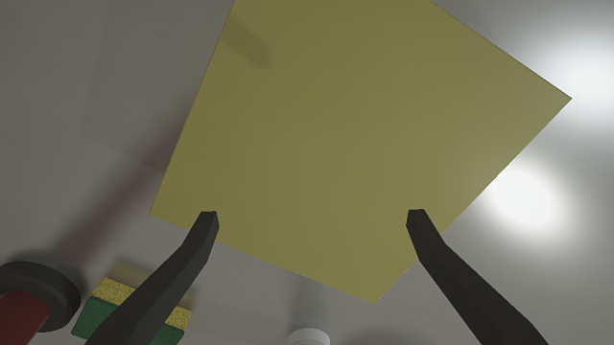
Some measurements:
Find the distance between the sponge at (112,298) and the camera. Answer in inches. 13.5 inches
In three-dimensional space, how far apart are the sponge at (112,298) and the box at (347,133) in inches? 11.7 inches
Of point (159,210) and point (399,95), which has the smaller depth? point (399,95)
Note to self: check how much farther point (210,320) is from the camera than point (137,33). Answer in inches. 6.1 inches
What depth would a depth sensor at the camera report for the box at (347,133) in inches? 8.5 inches
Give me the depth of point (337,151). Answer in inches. 8.8 inches
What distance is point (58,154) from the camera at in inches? 11.3 inches
